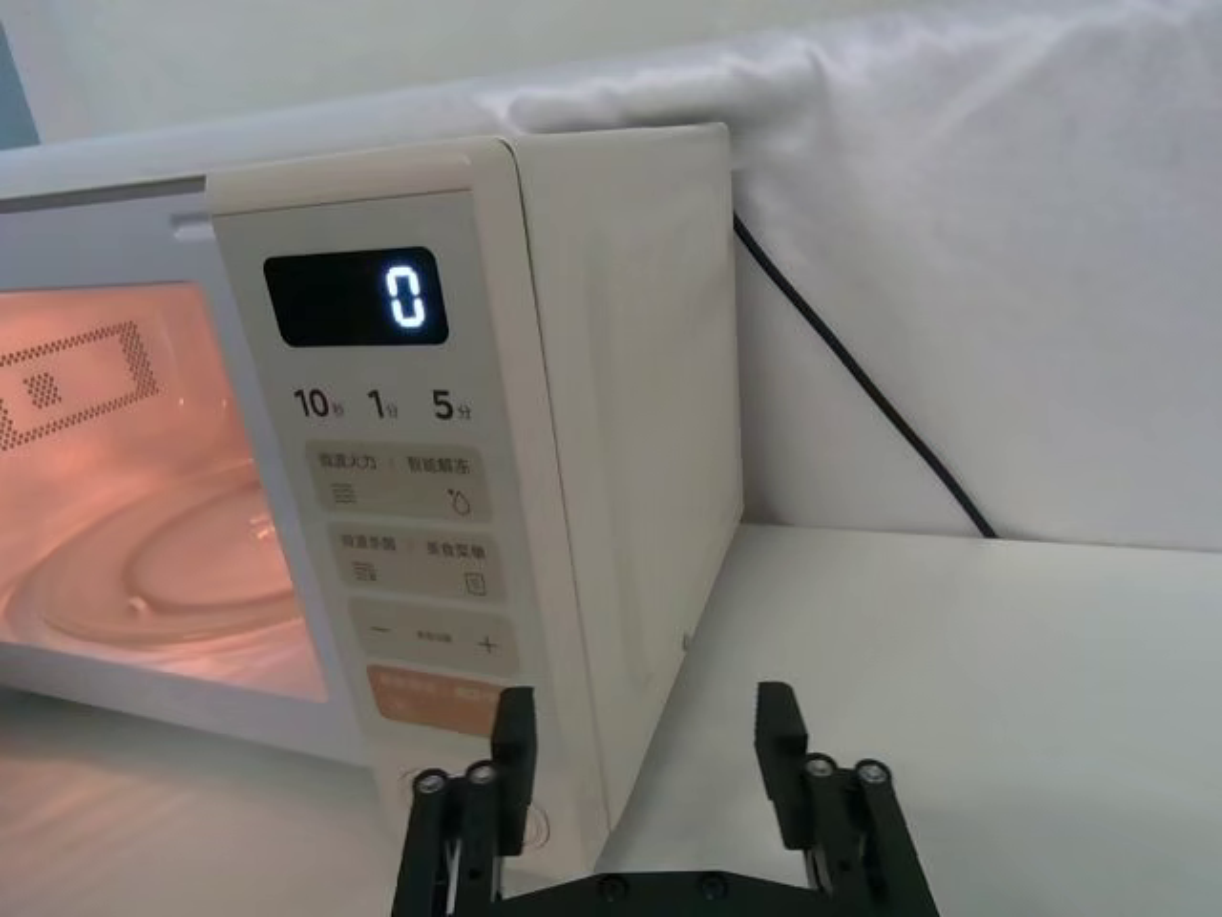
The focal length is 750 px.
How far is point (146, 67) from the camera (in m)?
0.676
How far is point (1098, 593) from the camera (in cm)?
40.5
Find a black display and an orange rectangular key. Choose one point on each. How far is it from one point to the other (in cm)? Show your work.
Black display: pixel (358, 298), depth ≈ 19.0 cm
Orange rectangular key: pixel (434, 694), depth ≈ 24.1 cm
Difference in the image plane ≈ 11.6 cm
Depth difference = 24.1 − 19.0 = 5.1 cm
Total distance = √(difference in the image plane² + depth difference²) = √(11.6² + 5.1²) = 12.7 cm
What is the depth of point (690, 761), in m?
0.328
